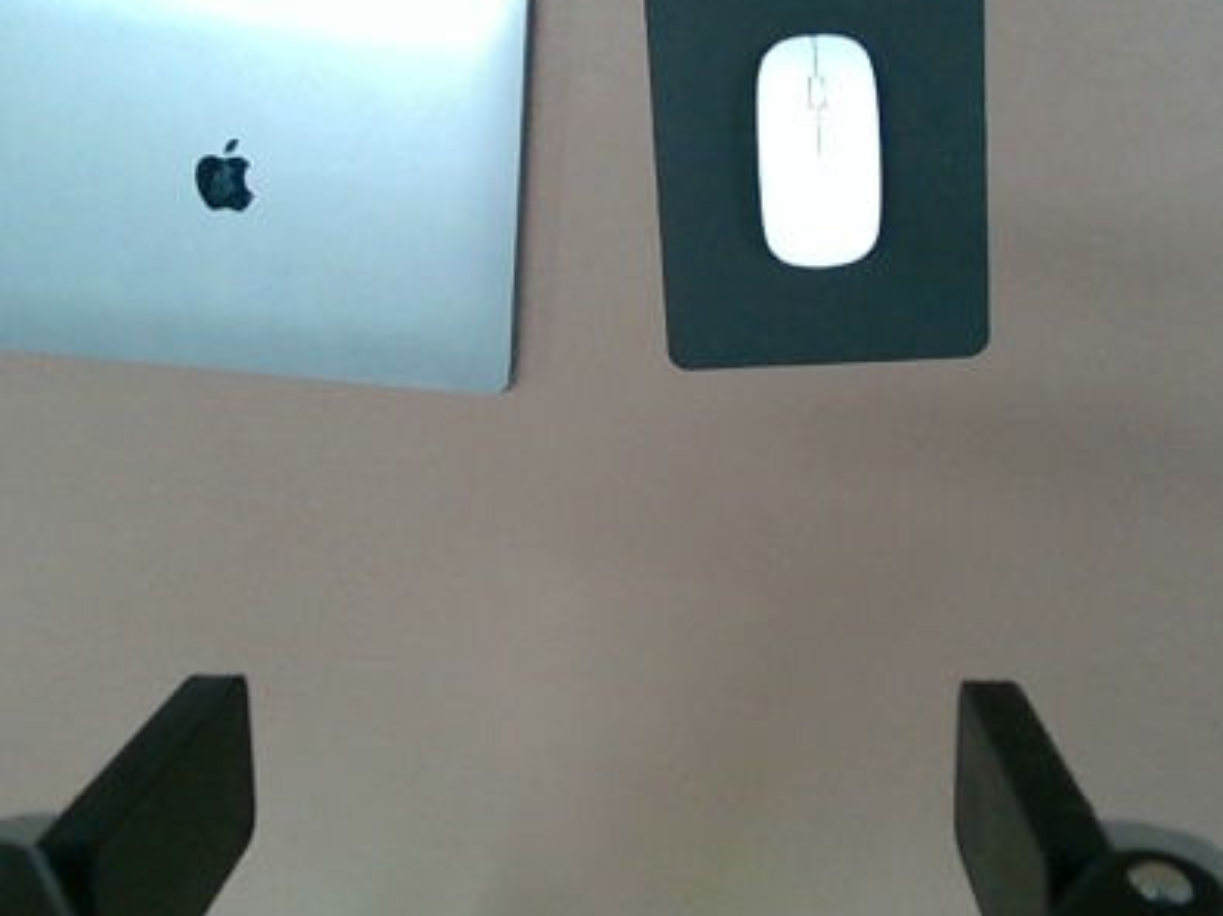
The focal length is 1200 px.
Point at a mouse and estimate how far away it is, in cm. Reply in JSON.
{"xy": [815, 75], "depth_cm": 57.1}
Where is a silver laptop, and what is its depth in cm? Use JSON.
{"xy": [218, 159], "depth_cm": 61.1}
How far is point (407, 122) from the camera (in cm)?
60.1
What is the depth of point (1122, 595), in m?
0.64
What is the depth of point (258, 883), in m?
0.70
